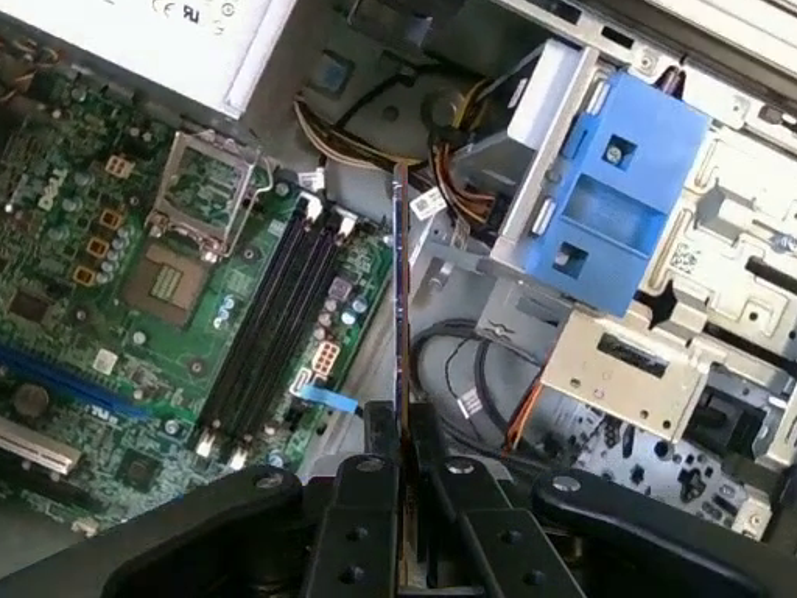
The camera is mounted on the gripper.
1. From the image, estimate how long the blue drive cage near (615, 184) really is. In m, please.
close to 0.082 m
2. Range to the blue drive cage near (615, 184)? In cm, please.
It's 22.2 cm away.
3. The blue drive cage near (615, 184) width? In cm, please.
My estimate is 4.5 cm.
